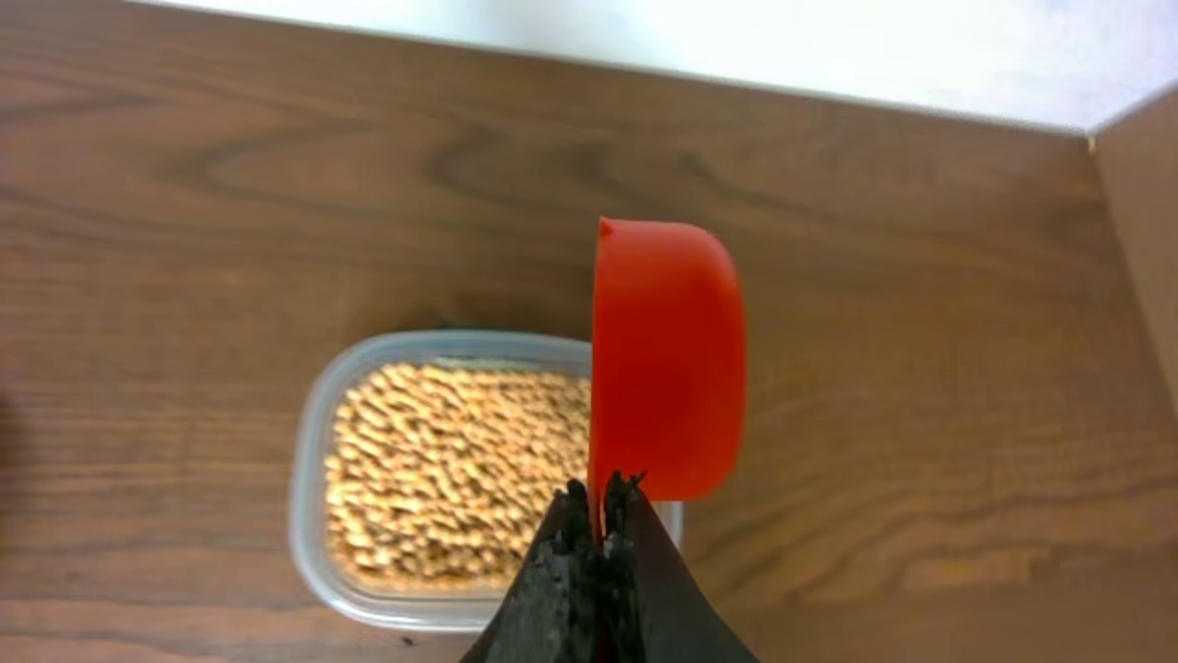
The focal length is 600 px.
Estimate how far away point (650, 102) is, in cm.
41.9
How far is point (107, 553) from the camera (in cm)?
26.8
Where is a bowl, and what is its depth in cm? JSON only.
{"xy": [438, 610], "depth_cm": 23.5}
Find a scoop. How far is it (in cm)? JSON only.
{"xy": [669, 314], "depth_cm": 11.1}
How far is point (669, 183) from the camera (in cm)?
40.4
